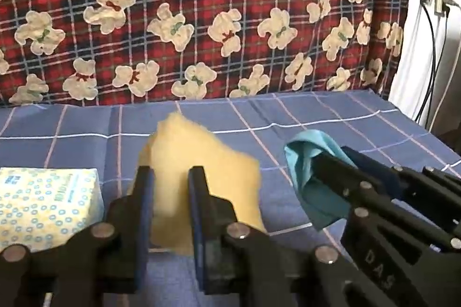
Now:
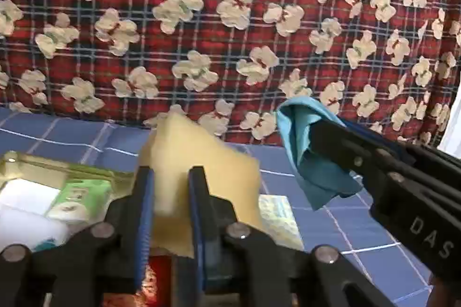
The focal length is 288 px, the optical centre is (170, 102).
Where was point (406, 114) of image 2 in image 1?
[341, 38]
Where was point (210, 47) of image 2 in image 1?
[46, 2]
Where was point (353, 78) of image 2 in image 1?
[251, 2]
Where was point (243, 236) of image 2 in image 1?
on the gripper
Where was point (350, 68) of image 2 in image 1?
out of view
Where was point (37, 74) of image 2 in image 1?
out of view
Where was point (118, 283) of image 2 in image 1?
on the gripper
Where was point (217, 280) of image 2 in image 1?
on the gripper
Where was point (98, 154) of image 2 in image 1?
out of view
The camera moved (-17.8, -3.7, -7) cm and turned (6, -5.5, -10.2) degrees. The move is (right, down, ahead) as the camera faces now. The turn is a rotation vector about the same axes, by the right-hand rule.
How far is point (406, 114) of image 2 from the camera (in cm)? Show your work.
Match in image 1: (341, 38)
Lens distortion: too large to triangulate
Depth ≈ 52.4 cm
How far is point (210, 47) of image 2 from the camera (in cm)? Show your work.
Match in image 1: (46, 2)
Lens distortion: too large to triangulate
Depth ≈ 46.0 cm
